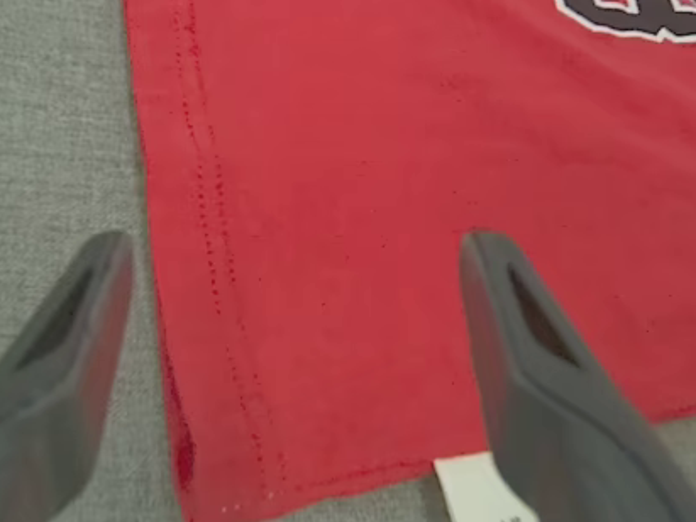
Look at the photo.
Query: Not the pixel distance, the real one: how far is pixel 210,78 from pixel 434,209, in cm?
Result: I get 6.4 cm.
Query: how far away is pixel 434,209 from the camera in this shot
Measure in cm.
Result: Approximately 20.7 cm.
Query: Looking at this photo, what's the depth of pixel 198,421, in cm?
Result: Roughly 16.5 cm from the viewpoint.
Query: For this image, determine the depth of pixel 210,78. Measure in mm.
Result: It's about 195 mm away.
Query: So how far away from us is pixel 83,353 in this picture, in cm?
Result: Around 8.4 cm.
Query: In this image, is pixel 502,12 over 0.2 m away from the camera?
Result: yes
